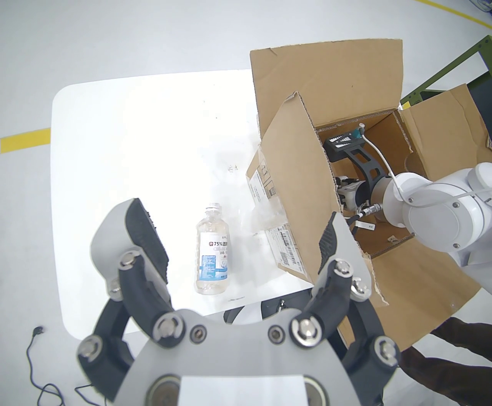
Which is the more distant of the box and the bottle? -> the bottle
How wide does the hand have to open to take the bottle? No need to be exact. -> 0.06 m
The bottle: how long? No need to be exact. -> 0.19 m
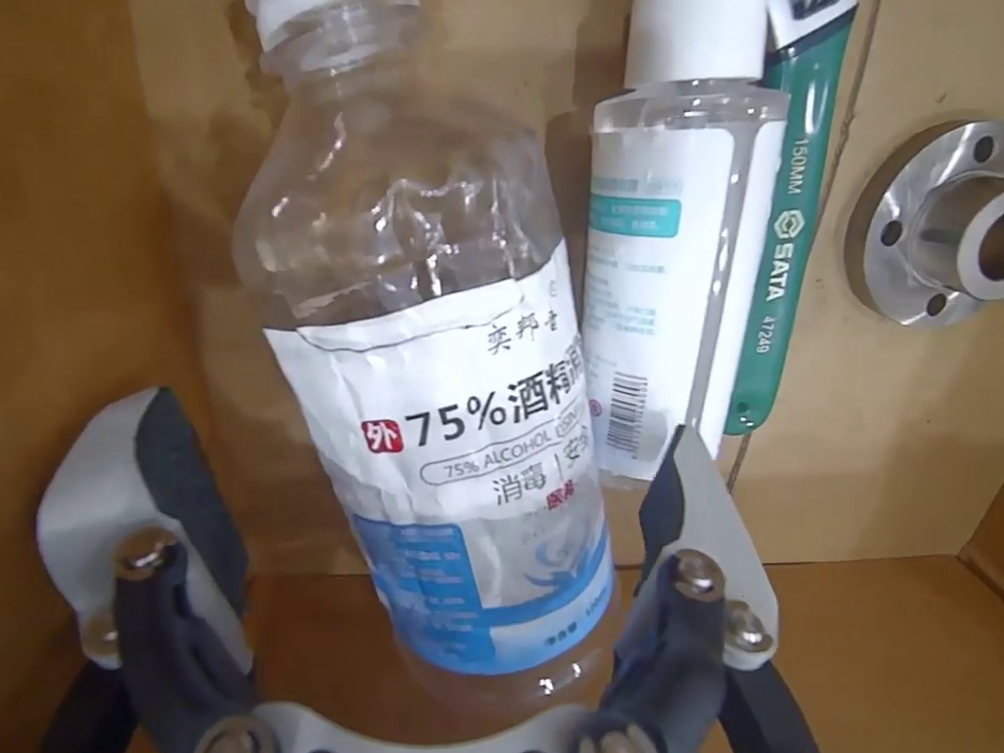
How wide does the hand have to open to take the white label seen at (447,414)? No need to be exact. -> 0.06 m
